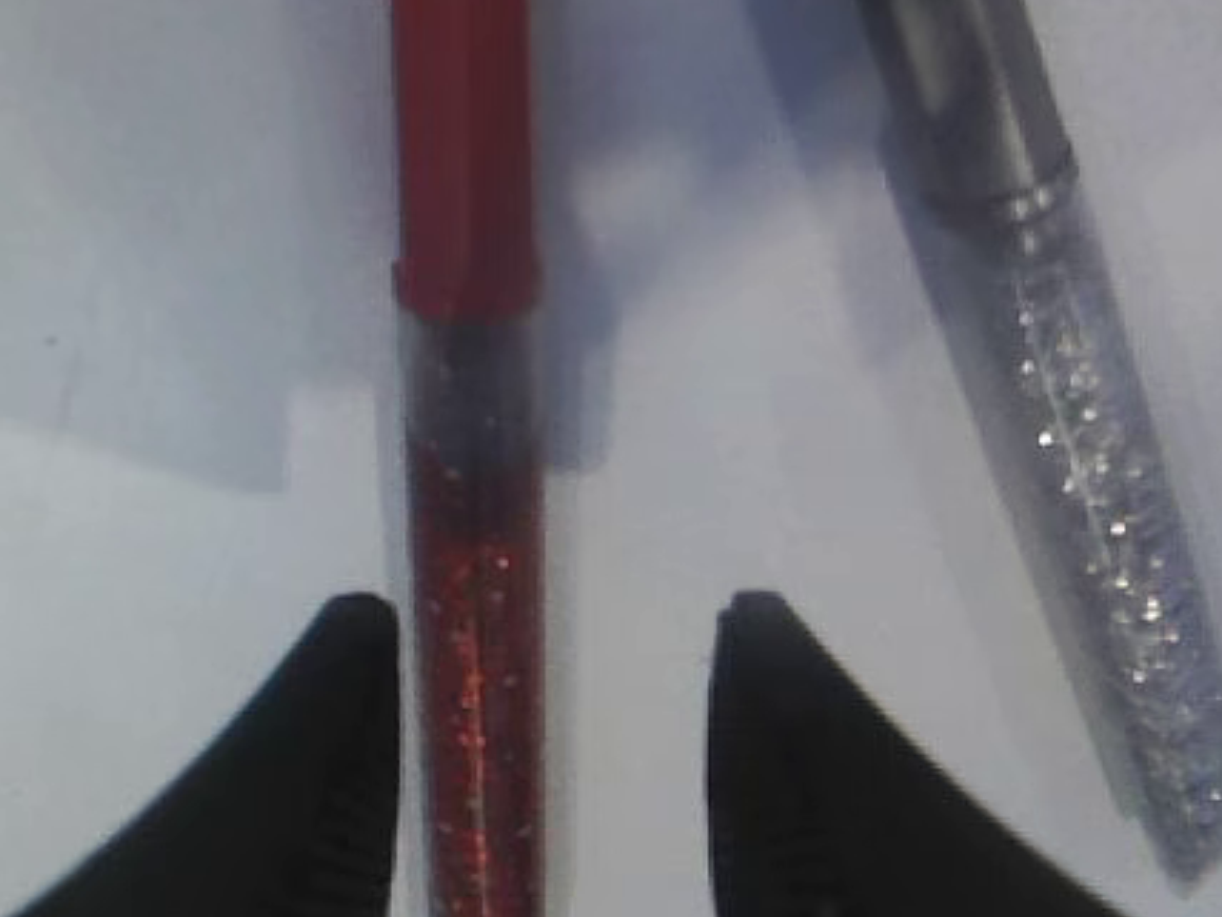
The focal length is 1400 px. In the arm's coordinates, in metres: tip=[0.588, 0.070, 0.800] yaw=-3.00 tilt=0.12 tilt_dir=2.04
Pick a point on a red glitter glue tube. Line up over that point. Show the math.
Red glitter glue tube: at (469, 489)
Going straight down, the gripper lands at: (546, 530)
Gap right in the picture: about -0.007 m
Gap up in the picture: about 0.005 m
Picture right, in the arm's axes = (cos(yaw), sin(yaw)) = (cos(-3.00), sin(-3.00)) = (-0.990, -0.141)
Picture up, in the arm's axes = (-sin(yaw), cos(yaw)) = (0.141, -0.990)
Move = gap right * picture right + gap up * picture up = -0.007 * (-0.990, -0.141) + 0.005 * (0.141, -0.990) = (0.008, -0.004) m
New position = tip + move = (0.588, 0.070) + (0.008, -0.004) = (0.596, 0.066) m
Distance to move = sqrt(0.008^2 + (-0.004)^2) = 0.009 m
Lined up to begin with (within 0.02 m)? 0.009 < 0.02, so yes
